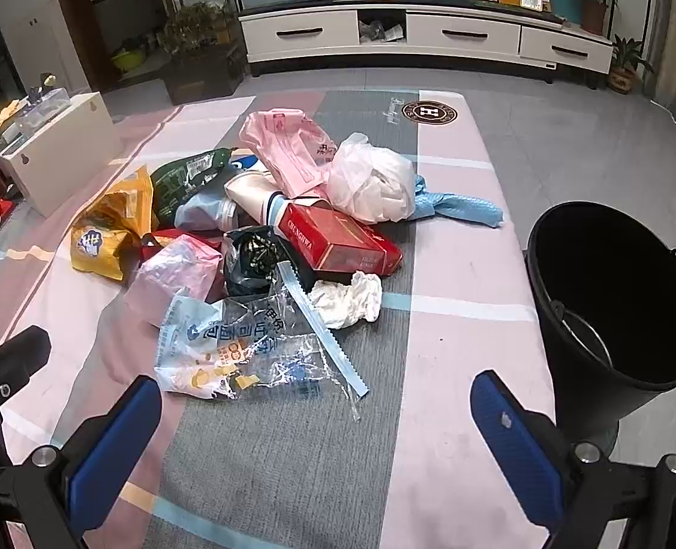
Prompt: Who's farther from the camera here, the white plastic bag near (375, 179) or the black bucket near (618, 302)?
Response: The black bucket

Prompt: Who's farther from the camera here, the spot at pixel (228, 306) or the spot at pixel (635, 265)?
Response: The spot at pixel (635, 265)

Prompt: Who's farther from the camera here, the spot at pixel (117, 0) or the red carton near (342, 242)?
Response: The spot at pixel (117, 0)

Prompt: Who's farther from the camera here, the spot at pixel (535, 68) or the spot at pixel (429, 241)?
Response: The spot at pixel (535, 68)

